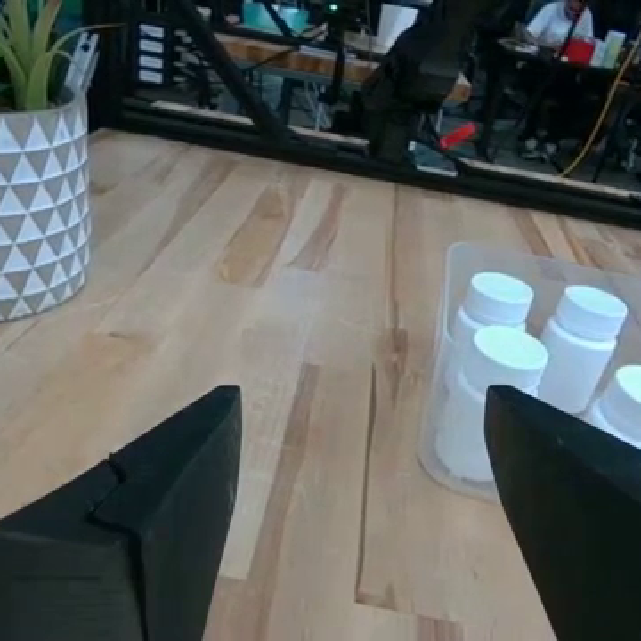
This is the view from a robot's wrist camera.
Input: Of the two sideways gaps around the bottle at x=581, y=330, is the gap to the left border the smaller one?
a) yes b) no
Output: b) no
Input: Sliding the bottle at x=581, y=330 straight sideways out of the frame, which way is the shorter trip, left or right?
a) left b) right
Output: b) right
